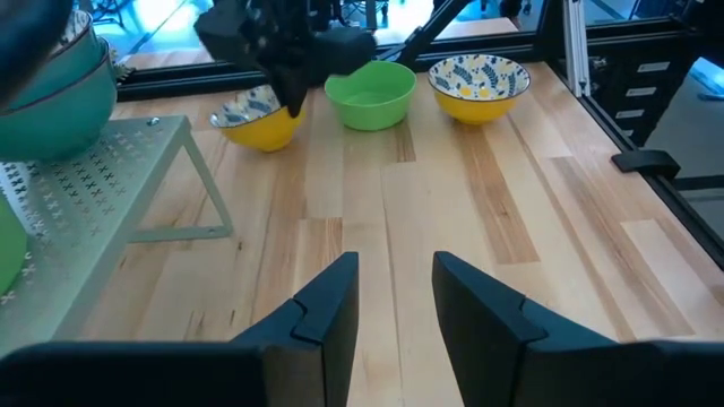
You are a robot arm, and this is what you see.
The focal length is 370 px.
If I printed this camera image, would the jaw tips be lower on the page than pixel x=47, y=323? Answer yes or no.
No

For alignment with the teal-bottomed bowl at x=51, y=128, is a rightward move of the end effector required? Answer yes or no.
No

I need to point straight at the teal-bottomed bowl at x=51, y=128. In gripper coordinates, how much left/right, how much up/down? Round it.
8 inches to the left, 1 inch up

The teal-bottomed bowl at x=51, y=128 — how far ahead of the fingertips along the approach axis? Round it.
5 inches

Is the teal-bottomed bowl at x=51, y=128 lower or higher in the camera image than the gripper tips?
Higher

